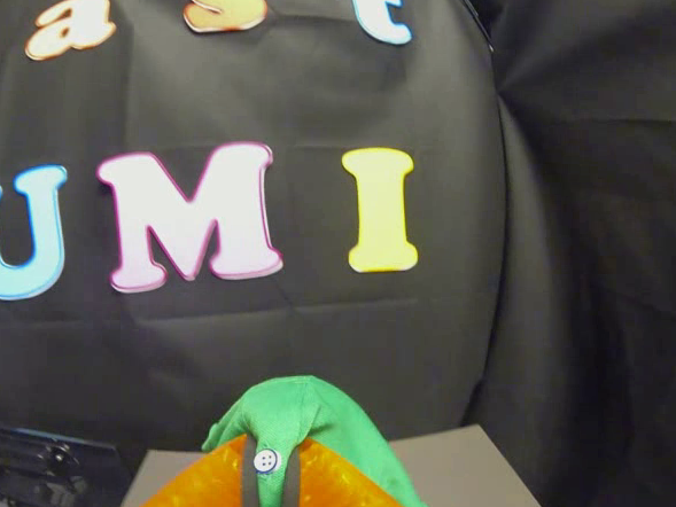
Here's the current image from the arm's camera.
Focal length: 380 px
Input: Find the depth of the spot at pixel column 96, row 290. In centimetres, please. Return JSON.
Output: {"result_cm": 64.6}
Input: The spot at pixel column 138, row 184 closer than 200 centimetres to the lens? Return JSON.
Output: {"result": true}
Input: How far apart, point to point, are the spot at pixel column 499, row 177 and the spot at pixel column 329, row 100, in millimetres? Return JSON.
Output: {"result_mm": 462}
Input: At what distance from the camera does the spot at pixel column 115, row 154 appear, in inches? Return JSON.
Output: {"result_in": 25.2}
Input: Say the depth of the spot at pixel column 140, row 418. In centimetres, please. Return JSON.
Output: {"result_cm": 68.7}
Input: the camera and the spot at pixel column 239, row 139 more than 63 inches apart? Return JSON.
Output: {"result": false}
